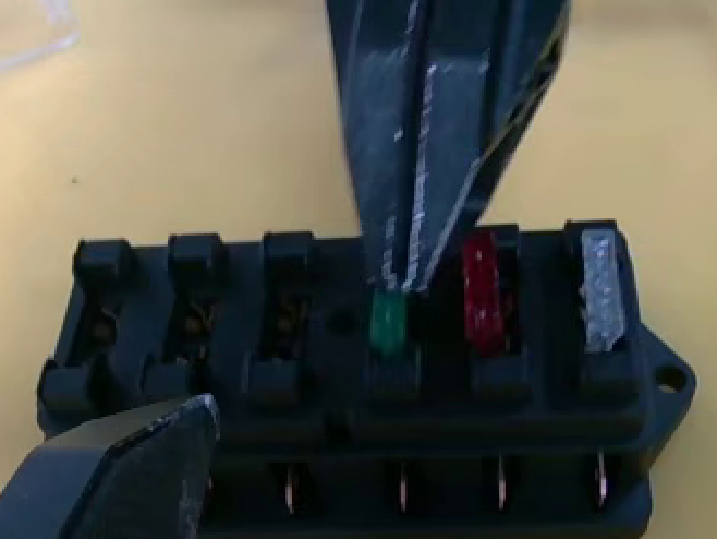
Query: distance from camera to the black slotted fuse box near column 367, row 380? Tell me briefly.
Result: Depth: 118 mm.
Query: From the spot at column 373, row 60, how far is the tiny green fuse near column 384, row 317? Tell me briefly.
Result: roughly 34 mm
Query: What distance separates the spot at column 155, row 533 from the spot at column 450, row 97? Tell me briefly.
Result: approx 63 mm
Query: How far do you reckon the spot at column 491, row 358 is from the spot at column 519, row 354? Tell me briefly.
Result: Looks like 4 mm.
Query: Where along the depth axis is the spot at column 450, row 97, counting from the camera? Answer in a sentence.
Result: The depth is 111 mm.
